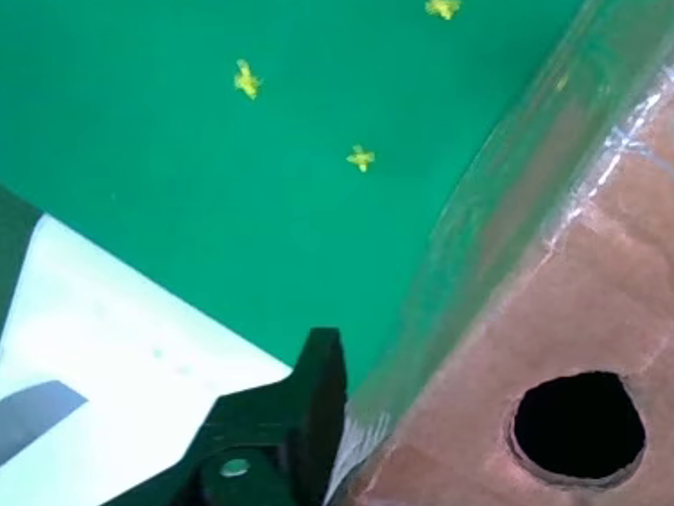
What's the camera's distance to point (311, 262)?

approximately 41.5 cm

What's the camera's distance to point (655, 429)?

approximately 10.0 cm

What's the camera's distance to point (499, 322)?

approximately 10.0 cm

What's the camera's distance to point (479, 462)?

approximately 10.9 cm

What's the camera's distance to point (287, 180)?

approximately 40.4 cm

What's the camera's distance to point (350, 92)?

approximately 37.4 cm

